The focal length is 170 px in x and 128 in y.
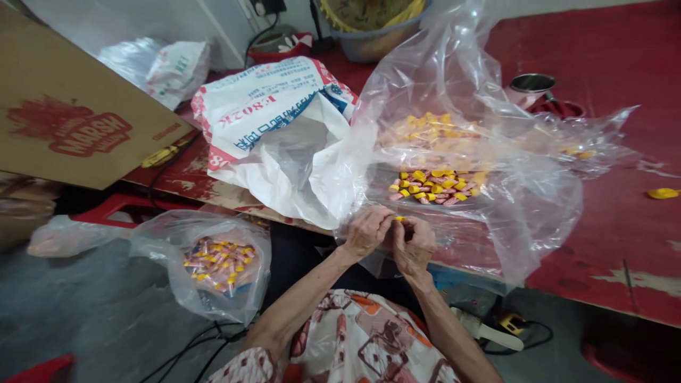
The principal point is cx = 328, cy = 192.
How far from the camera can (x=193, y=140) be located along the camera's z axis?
26.87 inches

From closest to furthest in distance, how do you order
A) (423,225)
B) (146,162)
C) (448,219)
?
(423,225) < (448,219) < (146,162)

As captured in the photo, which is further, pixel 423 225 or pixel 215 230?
pixel 215 230

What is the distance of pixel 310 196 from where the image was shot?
43.6 cm

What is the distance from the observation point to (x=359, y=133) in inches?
16.10

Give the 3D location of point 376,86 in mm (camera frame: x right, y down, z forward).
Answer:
(99, -293, 344)

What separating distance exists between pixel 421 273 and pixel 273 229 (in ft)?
1.314

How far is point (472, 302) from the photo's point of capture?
0.761m

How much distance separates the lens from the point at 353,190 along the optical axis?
398mm

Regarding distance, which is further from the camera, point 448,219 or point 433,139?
point 433,139

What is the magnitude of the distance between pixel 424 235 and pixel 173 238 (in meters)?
0.655

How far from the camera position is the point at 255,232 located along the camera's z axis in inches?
18.05

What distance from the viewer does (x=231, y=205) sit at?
49.8 cm

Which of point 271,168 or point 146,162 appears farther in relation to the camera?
point 146,162

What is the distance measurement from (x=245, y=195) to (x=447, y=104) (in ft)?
1.833

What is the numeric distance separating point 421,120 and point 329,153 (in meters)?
0.312

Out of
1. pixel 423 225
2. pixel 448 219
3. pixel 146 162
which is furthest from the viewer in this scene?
pixel 146 162

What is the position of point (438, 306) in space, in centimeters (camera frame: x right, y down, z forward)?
(17.9, 24.6, 27.1)

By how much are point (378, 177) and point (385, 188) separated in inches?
1.67

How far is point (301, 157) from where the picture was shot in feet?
1.660

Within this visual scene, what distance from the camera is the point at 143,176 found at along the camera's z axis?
0.650m

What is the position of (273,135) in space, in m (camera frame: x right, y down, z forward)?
(-0.161, -0.222, 0.486)

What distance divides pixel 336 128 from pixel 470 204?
360mm
